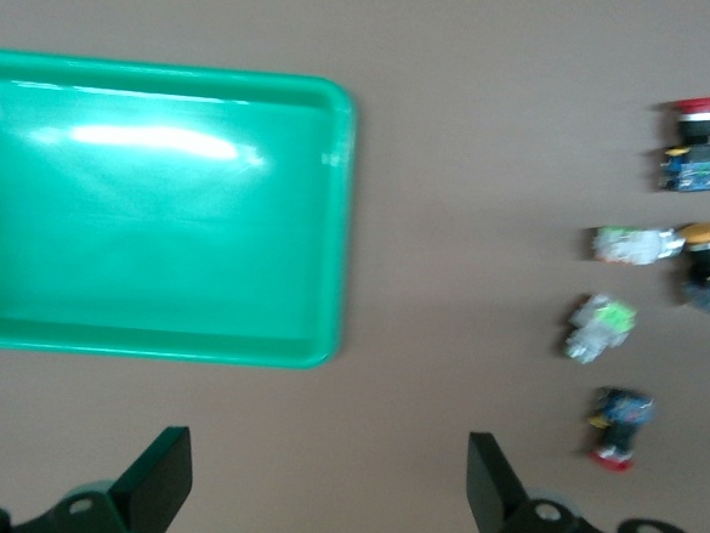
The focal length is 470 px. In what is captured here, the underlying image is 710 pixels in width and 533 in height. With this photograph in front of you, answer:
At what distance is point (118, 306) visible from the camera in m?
0.442

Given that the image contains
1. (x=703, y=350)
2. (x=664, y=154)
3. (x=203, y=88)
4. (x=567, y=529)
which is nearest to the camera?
(x=567, y=529)

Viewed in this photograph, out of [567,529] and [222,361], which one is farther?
[222,361]

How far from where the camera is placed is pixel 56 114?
40.7cm

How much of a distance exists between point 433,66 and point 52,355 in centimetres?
44.4

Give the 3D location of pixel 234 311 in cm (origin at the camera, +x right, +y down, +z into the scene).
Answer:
(-11.3, 4.3, 44.4)

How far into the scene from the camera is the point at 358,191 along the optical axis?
1.393ft

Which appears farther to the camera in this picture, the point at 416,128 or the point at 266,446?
the point at 266,446

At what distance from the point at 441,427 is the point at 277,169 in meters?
0.301

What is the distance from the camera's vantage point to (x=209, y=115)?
16.12 inches

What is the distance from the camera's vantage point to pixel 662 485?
496 mm

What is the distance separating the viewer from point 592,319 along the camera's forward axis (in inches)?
16.80

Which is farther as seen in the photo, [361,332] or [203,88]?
[361,332]

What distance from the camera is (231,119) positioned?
0.410 m

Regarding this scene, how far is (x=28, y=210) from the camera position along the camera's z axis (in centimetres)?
42.3

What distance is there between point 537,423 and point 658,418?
12.9 cm

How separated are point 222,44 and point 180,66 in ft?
0.136

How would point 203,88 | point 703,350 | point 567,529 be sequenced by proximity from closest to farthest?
point 567,529, point 203,88, point 703,350

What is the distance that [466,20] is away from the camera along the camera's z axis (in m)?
0.398

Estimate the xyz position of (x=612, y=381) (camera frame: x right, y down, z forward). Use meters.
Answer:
(0.262, 0.118, 0.471)

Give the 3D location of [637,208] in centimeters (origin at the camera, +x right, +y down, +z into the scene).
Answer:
(26.4, -5.4, 43.6)

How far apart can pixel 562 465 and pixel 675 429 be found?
124 millimetres

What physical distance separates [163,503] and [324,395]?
34.4cm
